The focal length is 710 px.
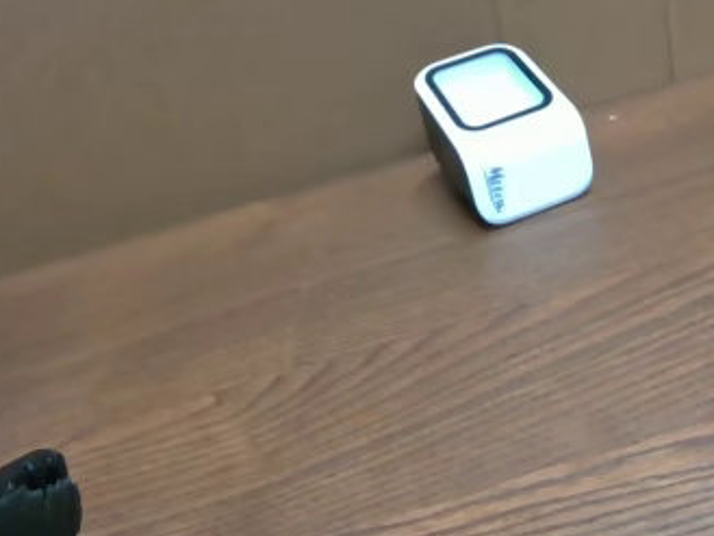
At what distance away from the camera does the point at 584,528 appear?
0.886 feet

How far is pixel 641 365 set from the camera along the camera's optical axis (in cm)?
33.2

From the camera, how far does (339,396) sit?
380 millimetres

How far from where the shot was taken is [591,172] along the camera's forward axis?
475mm

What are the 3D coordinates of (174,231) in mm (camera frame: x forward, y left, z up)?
(625, 155, 32)

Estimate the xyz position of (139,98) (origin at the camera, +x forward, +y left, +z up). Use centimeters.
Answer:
(60.1, 17.9, 14.2)

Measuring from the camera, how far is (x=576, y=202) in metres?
0.479

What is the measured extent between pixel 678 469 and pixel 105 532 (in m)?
0.261

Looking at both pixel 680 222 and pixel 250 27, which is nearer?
pixel 680 222

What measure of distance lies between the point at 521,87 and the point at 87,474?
0.360 meters

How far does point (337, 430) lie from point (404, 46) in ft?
1.158

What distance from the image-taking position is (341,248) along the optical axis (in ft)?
1.690

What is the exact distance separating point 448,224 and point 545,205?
71mm

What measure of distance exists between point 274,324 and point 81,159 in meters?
0.282

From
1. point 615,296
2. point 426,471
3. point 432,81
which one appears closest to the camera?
point 426,471

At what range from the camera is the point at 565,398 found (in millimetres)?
330

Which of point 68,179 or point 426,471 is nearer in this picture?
point 426,471

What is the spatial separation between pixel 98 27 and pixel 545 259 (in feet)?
1.299

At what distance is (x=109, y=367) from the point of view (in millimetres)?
471

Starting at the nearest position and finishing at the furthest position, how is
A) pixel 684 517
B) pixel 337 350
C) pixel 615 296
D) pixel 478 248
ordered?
pixel 684 517
pixel 615 296
pixel 337 350
pixel 478 248

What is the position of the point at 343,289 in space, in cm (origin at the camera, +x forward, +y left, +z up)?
(46.8, 0.7, -1.4)

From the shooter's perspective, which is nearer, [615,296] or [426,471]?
[426,471]

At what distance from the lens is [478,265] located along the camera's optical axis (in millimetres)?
447
